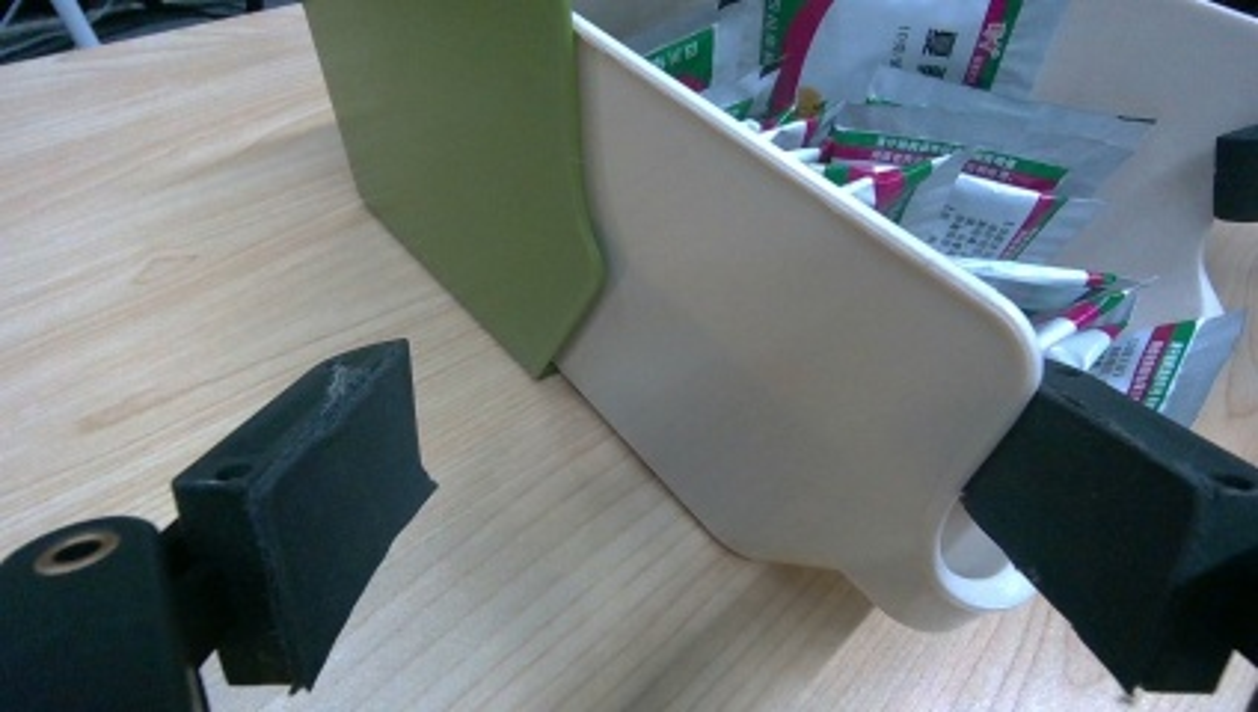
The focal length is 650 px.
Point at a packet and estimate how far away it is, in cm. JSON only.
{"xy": [971, 43], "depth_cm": 18.2}
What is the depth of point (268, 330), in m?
0.21
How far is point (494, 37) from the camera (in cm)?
12.8
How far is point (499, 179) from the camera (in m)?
0.15
